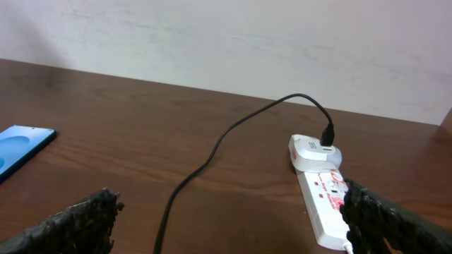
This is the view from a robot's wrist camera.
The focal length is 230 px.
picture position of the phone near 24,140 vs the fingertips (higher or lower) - Higher.
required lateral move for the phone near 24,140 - Left.
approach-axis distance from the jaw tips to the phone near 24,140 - 23.5 centimetres.
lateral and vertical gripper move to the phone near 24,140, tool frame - Left by 30.9 centimetres, down by 9.4 centimetres.
